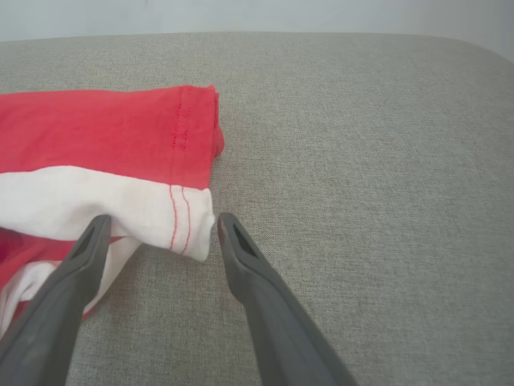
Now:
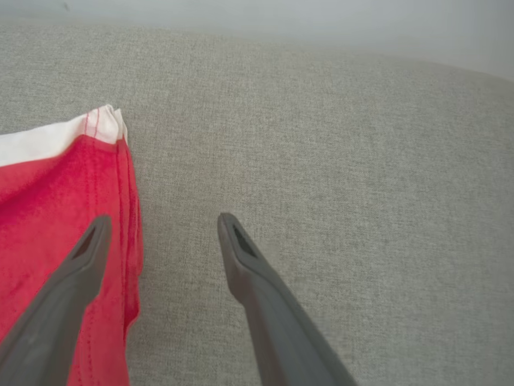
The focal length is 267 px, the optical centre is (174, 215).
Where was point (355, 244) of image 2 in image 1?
[344, 71]
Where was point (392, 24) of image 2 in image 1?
[345, 30]
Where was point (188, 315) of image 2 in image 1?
[249, 97]
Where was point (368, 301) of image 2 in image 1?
[361, 88]
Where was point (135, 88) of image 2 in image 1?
[192, 36]
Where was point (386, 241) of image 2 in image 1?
[363, 70]
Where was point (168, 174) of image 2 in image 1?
[221, 56]
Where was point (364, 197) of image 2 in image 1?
[343, 58]
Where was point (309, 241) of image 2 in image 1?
[315, 70]
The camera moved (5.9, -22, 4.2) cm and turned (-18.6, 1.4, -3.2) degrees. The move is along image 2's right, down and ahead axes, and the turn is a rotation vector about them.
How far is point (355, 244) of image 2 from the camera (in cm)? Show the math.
In image 1: (344, 71)
Lens distortion: small
Without the rotation = (344, 71) rotated by (18.6, -1.4, 3.2) degrees = (393, -52)
Disparity in y = -52 - 244 = -296 px
Pixels from centre = -52 - 215 = -267 px
Depth = (focal length * move down - pixels from centre * move ahead) / disparity = (267 * (-22) - (-267) * 4.2) / (-296) = (-5874 - (-1121.4)) / (-296) = -4752.6 / (-296) = 16.1 cm
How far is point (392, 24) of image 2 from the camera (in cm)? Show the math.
In image 1: (345, 30)
Lens distortion: too large to triangulate
Depth by eye ≈ 30.2 cm
